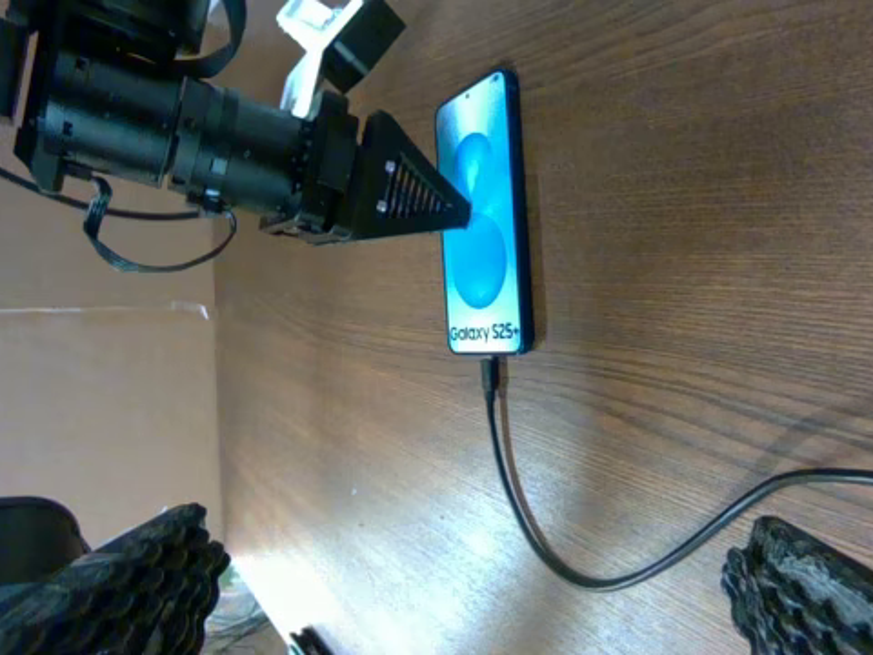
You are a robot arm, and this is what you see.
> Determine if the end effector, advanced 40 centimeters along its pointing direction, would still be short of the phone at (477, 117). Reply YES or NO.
NO
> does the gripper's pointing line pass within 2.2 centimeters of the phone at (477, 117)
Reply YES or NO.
NO
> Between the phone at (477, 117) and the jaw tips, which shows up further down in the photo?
the jaw tips
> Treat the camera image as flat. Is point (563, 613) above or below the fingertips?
below
